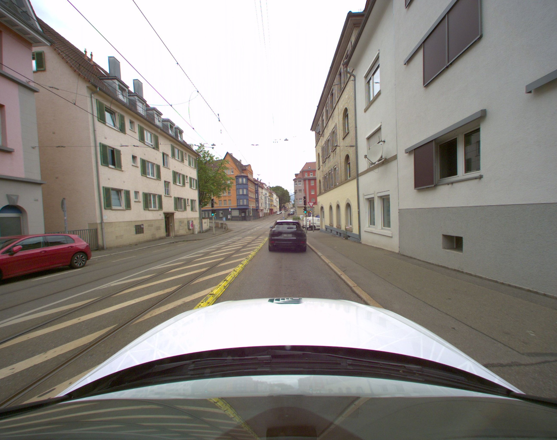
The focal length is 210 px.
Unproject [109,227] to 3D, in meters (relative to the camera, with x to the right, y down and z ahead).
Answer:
(-11.98, 0.59, 14.41)

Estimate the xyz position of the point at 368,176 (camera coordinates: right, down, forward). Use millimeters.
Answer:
(4399, -2116, 10652)

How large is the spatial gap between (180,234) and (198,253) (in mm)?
15501

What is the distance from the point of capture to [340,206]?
1617 cm

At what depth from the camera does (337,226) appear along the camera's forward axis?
17.3 m

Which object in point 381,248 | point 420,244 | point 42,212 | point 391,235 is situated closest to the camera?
point 420,244

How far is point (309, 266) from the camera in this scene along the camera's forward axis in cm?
722

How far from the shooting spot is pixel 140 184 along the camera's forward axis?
17.8 m

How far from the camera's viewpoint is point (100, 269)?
750 centimetres

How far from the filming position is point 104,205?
46.3 feet

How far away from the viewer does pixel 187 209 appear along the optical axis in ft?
86.0

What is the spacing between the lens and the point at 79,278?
244 inches

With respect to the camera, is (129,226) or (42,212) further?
(129,226)

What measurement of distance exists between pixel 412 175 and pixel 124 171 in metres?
18.9

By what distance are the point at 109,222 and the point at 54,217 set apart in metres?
2.96

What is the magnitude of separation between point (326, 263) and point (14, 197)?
45.8ft

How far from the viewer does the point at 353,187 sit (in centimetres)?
1294

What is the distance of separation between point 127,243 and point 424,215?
1897 centimetres

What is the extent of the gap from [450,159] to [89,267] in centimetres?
1275

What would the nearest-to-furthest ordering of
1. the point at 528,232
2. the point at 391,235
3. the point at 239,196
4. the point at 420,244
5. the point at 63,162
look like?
the point at 528,232 → the point at 420,244 → the point at 391,235 → the point at 63,162 → the point at 239,196

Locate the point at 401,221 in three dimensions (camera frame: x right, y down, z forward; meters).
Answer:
(4.31, 0.11, 7.56)

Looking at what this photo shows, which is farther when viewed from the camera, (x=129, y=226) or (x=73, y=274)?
(x=129, y=226)

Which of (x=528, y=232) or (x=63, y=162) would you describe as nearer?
(x=528, y=232)
